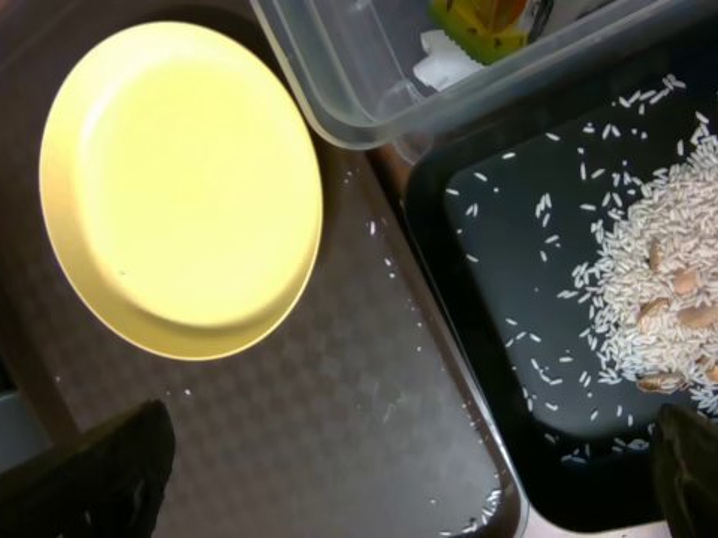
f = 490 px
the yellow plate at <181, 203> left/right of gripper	Left
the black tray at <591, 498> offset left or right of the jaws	Right by 9.5 cm
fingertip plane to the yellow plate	20.4 cm
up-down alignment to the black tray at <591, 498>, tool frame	Down by 13.9 cm
